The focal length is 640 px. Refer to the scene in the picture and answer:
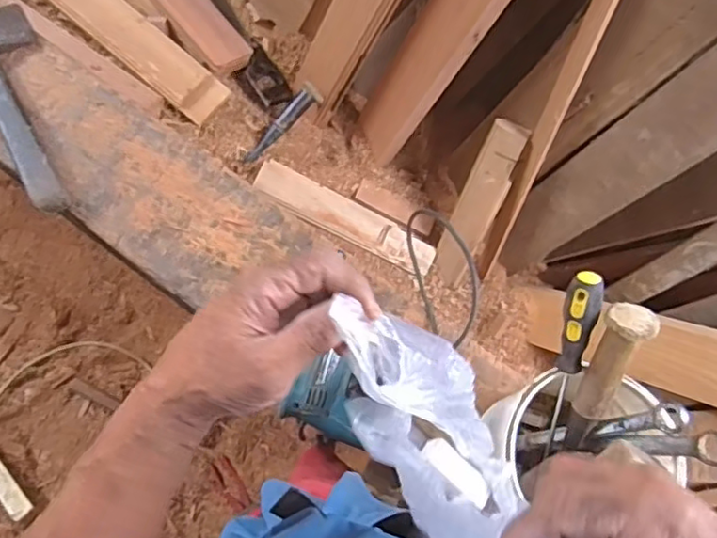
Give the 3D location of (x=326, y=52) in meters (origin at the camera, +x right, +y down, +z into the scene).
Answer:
(-0.056, -0.387, 1.145)

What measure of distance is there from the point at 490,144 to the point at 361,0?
0.310 meters

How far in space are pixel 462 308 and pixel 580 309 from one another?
2.237ft

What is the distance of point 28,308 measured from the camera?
145.8cm

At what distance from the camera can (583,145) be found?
967 mm

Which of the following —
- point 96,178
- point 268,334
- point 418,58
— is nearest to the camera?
point 268,334

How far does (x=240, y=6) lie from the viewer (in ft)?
4.228

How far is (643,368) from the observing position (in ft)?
3.446

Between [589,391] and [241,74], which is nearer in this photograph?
[589,391]

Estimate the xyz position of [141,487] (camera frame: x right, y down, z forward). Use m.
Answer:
(-0.124, 0.125, 0.364)

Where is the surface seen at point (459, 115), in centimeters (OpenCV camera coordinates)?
(18.7, -28.4, 117.9)

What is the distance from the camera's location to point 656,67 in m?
0.823

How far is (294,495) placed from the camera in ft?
1.534

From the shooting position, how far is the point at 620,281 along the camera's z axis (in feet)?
3.729

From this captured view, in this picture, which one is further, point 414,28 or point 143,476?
point 414,28

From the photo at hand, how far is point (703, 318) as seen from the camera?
1.054m

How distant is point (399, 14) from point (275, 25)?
320mm

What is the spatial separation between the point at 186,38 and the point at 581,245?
831 millimetres

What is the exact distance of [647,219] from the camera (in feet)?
3.507

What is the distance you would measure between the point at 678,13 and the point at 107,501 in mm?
795

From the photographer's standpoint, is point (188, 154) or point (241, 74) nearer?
point (188, 154)

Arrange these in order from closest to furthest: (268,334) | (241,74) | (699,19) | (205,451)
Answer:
1. (268,334)
2. (699,19)
3. (241,74)
4. (205,451)

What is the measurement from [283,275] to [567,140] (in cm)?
75.7
